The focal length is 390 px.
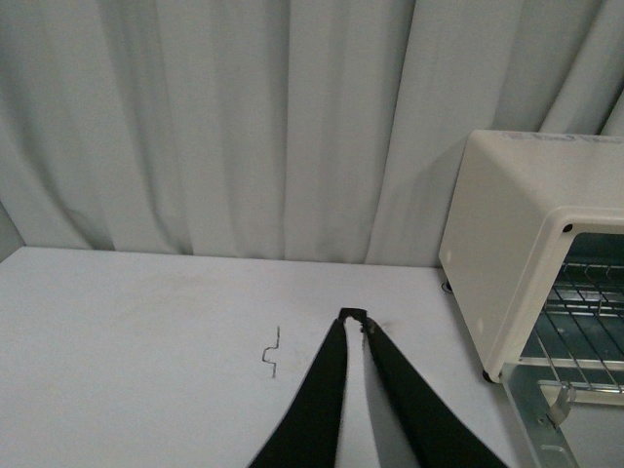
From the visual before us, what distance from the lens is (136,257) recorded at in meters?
0.561

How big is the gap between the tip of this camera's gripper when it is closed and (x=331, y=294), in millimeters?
409

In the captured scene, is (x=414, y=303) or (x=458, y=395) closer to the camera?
(x=458, y=395)

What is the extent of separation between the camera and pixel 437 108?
43.4 cm

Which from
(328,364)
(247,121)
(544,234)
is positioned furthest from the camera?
(247,121)

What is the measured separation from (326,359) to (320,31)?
0.394 meters

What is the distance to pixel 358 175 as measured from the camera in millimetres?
486

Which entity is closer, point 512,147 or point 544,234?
point 544,234

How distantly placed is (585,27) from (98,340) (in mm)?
627

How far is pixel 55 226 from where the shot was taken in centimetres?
55.2

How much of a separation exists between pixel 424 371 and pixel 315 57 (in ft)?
1.148

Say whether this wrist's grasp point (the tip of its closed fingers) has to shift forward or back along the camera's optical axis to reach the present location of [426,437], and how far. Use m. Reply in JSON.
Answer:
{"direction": "back", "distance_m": 0.039}

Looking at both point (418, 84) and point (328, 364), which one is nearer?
point (328, 364)

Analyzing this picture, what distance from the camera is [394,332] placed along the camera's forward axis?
0.456 meters

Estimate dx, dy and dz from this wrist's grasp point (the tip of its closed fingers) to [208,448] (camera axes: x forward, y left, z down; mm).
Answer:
(233, 99, 160)

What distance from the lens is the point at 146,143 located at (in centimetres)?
48.2

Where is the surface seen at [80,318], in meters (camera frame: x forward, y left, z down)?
(0.463, 0.277, 0.094)

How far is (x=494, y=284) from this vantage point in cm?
36.8

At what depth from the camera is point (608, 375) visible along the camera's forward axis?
0.344 m

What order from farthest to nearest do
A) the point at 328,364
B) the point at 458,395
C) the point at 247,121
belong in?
the point at 247,121, the point at 458,395, the point at 328,364

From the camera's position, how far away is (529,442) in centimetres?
29.7

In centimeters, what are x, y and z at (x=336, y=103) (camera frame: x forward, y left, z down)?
(43.6, -2.8, -15.2)

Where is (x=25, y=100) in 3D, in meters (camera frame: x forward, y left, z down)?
(0.456, 0.338, -0.164)

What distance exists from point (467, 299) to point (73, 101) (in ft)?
1.647

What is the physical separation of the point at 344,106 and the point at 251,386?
12.47 inches

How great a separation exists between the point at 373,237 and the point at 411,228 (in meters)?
0.052

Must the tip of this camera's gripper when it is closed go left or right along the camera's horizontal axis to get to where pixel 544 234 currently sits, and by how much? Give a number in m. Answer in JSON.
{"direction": "right", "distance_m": 0.168}
